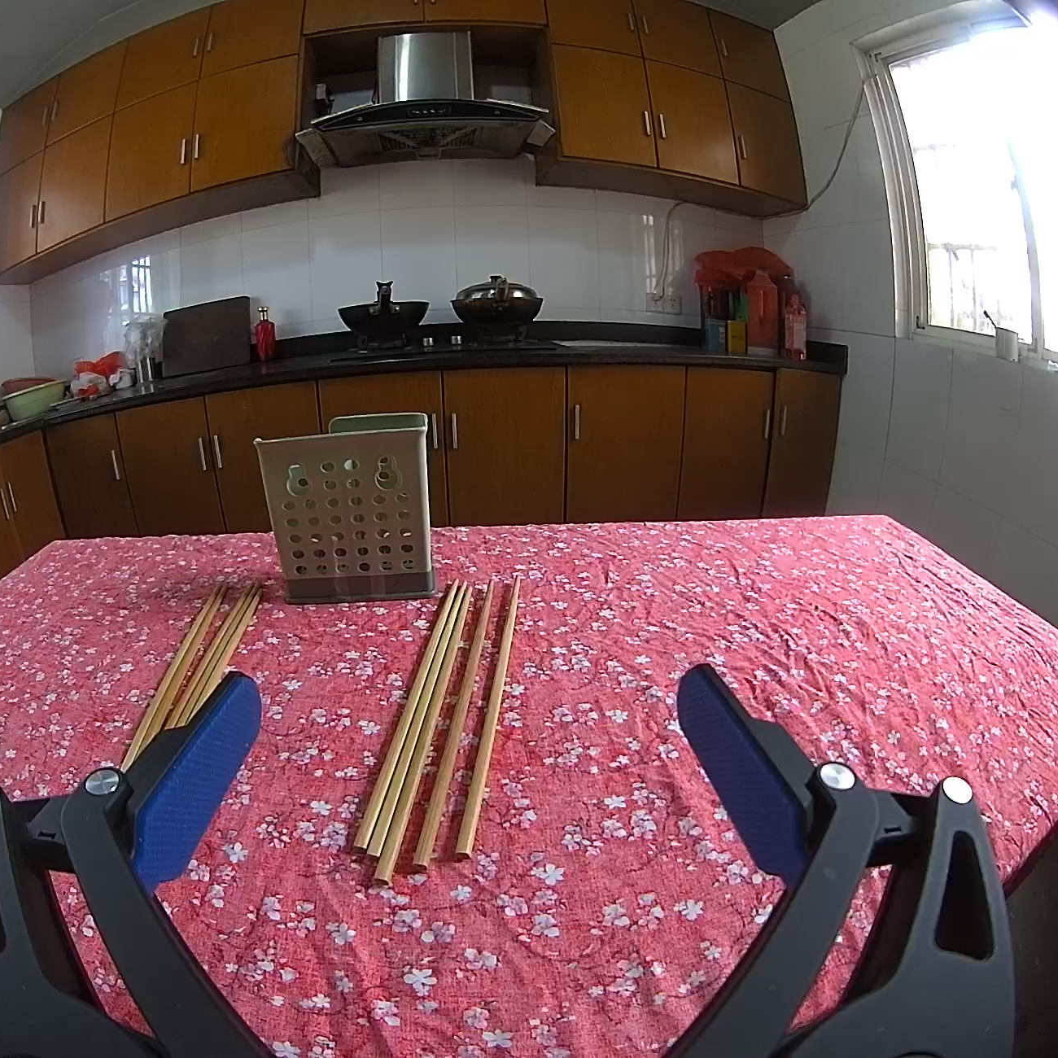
Please work out how wide the pale perforated utensil holder is. Report lengths in centimeters.
12.8 centimetres.
Depth comparison between the steel range hood and the red flowered cloth: which is farther?
The steel range hood.
